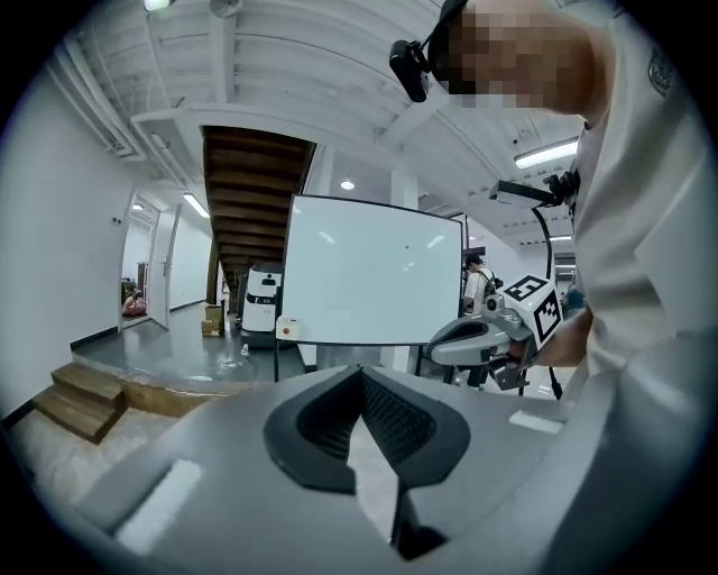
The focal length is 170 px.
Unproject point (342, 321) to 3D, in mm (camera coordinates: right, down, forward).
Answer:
(-91, 216, 990)

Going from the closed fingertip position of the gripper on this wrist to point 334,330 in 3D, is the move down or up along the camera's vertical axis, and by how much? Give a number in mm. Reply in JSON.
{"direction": "down", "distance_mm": 216}

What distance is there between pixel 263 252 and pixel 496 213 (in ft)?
15.45

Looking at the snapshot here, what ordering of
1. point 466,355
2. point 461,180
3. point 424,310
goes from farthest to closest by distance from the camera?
point 461,180, point 424,310, point 466,355

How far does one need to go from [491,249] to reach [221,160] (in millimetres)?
7238

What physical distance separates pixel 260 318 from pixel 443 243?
6.771 feet

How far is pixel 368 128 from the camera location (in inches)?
58.65

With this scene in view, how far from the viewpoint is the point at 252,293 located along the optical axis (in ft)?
6.15

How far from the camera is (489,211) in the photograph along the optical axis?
2743 millimetres

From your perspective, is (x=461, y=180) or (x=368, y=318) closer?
(x=368, y=318)

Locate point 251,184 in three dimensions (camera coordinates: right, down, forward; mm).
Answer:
(-1367, -1299, 1790)

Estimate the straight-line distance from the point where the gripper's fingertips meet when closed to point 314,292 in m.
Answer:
0.90

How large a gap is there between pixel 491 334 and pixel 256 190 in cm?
276.6

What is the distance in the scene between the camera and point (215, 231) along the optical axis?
2.23 m

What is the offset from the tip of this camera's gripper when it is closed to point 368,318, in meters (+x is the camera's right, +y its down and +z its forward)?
(0.056, 0.147, 0.905)

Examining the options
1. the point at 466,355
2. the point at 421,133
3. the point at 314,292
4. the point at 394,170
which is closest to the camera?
the point at 466,355

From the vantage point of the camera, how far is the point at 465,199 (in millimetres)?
2463

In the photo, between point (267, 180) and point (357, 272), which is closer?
point (357, 272)

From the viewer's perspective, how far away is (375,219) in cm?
102.5

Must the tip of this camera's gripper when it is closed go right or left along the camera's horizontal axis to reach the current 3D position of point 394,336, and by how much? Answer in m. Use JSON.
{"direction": "right", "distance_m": 0.223}

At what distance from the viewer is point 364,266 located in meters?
1.01

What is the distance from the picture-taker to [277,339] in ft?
2.85

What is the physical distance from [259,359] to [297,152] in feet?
7.97

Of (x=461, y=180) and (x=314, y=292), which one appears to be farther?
(x=461, y=180)

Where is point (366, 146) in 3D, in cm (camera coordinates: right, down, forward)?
(8.8, -147.7, 150.7)

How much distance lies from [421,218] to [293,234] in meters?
0.84

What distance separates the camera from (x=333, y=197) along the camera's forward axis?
3.236 feet
